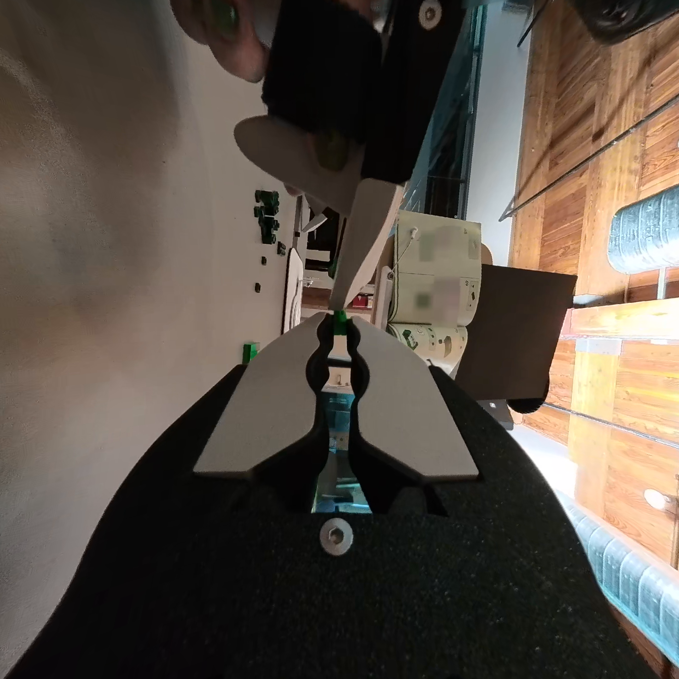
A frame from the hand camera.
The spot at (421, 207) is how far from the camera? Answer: approx. 166.7 inches
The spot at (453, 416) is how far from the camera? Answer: approx. 3.0 inches
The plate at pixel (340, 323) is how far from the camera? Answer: approx. 5.0 inches
